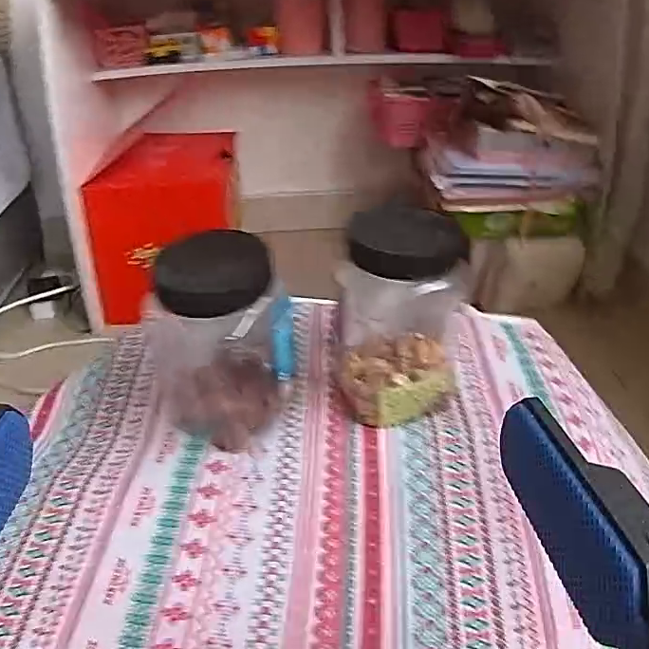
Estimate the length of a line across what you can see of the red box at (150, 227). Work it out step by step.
Actual span ≈ 27.2 cm
Endpoints: (87, 231), (237, 223)
Apparent span = √((237 − 87)² + (231 − 223)²) = 150 px
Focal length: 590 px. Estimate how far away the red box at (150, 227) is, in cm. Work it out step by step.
Depth = focal length × actual span / apparent span = 590 × 27.2 / 150 = 107.0 cm
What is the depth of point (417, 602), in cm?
32.7
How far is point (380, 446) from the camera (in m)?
0.460
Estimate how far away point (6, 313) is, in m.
1.124
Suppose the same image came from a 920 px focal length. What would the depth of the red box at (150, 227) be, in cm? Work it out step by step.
Depth = focal length × actual span / apparent span = 920 × 27.2 / 150 = 166.8 cm
